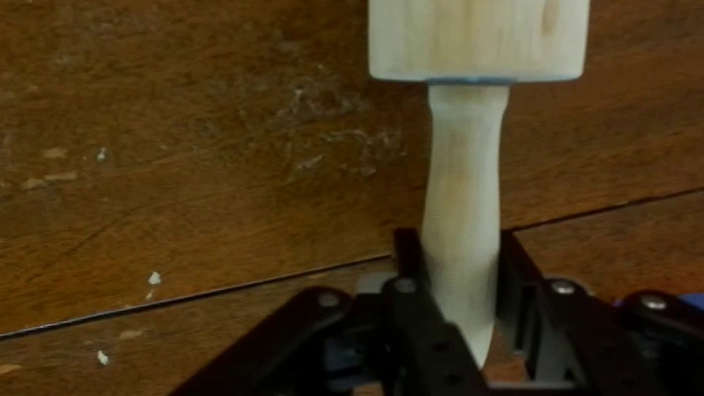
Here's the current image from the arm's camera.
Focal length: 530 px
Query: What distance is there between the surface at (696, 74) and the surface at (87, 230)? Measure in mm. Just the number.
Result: 236
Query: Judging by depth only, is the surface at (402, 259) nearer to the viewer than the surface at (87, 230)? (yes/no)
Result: yes
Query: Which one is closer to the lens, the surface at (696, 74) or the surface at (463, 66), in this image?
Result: surface at (463, 66)
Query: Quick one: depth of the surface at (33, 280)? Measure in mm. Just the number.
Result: 202
